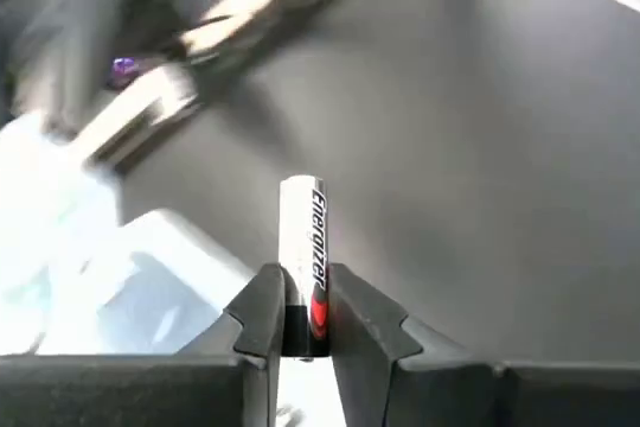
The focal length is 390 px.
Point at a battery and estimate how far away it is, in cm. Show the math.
Position in the image: (302, 244)
Edges: (302, 176), (304, 358)
Apparent span = √((304 - 302)² + (358 - 176)²) = 182 px
True span ≈ 4.8 cm
Depth = focal length · true span / apparent span = 390 · 4.8 / 182 = 10.3 cm
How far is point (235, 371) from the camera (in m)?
0.04
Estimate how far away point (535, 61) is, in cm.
30.1
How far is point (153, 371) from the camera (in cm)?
3.5
